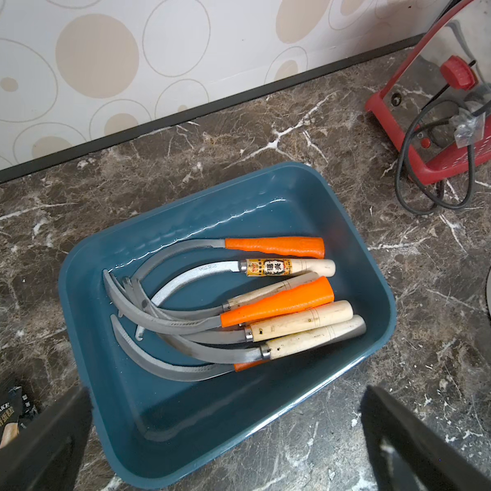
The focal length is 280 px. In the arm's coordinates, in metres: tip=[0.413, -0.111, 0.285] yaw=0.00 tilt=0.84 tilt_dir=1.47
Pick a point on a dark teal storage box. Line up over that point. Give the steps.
Dark teal storage box: at (386, 297)
Where the gripper would land: (203, 369)
Gap right in the picture ≈ 0.219 m
Gap up in the picture ≈ 0.075 m
Picture right, in the arm's axes = (cos(yaw), sin(yaw)) = (cos(0.00), sin(0.00)) = (1.000, 0.000)
Picture up, in the arm's axes = (-sin(yaw), cos(yaw)) = (0.000, 1.000)
Move = gap right × picture right + gap up × picture up = 0.219 × (1.000, 0.000) + 0.075 × (0.000, 1.000) = (0.219, 0.075) m
Goal = tip + move = (0.413, -0.111) + (0.219, 0.075) = (0.632, -0.036) m
Distance to move = √(0.219² + 0.075²) = 0.231 m
Lined up already (within 0.02 m)? 0.231 ≥ 0.02, so no
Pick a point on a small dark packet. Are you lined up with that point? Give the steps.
Small dark packet: at (7, 420)
Where the gripper would land: (203, 369)
Gap right in the picture ≈ -0.207 m
Gap up in the picture ≈ -0.045 m
Picture right, in the arm's axes = (cos(yaw), sin(yaw)) = (cos(0.00), sin(0.00)) = (1.000, 0.000)
Picture up, in the arm's axes = (-sin(yaw), cos(yaw)) = (0.000, 1.000)
Move = gap right × picture right + gap up × picture up = -0.207 × (1.000, 0.000) + (-0.045) × (0.000, 1.000) = (-0.207, -0.045) m
Goal = tip + move = (0.413, -0.111) + (-0.207, -0.045) = (0.206, -0.156) m
Distance to move = √((-0.207)² + (-0.045)²) = 0.212 m
Lined up (within 0.02 m)? 0.212 ≥ 0.02, so no
